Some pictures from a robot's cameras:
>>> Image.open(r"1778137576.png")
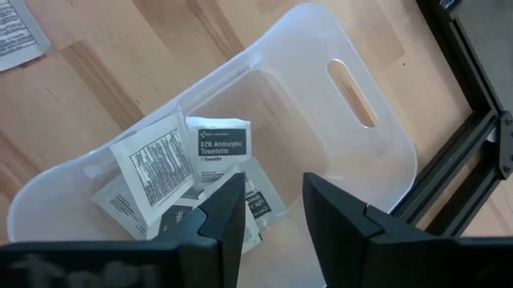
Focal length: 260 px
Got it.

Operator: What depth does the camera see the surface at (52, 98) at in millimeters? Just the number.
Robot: 175
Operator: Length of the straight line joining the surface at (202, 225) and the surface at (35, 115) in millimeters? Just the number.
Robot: 175
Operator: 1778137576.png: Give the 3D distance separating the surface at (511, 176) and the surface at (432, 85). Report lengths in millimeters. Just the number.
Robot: 168
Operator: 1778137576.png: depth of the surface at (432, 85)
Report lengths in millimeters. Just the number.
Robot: 299
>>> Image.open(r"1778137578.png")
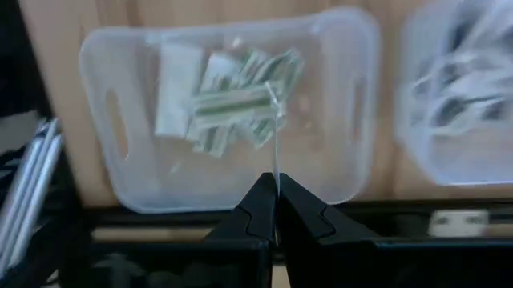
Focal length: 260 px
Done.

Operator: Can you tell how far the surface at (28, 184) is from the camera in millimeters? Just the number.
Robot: 247
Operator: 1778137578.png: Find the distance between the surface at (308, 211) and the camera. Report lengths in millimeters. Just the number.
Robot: 72
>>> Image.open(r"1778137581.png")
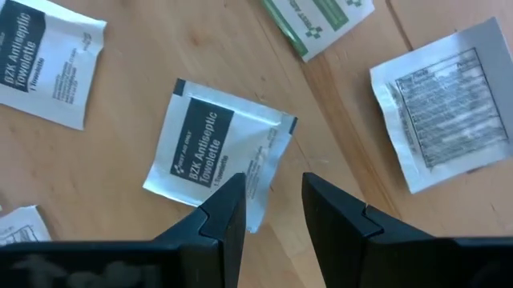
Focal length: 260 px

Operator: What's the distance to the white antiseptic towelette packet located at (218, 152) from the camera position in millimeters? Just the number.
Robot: 117
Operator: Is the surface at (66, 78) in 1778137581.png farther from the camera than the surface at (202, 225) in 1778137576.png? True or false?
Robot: True.
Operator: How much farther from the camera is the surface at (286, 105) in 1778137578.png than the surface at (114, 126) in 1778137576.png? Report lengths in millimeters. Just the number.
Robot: 71
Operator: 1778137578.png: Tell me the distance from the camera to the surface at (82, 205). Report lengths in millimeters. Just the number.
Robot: 307
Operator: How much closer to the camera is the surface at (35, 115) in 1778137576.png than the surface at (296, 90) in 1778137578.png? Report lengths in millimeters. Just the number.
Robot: 82
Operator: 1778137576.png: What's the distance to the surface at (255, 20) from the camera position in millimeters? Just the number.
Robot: 228
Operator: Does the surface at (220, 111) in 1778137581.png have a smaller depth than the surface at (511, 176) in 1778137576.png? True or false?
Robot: True.
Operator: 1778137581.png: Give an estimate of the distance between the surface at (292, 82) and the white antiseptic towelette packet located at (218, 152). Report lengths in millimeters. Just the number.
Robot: 45
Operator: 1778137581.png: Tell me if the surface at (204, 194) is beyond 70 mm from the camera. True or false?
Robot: True.
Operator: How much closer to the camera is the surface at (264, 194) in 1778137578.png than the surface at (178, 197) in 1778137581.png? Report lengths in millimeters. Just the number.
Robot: 38
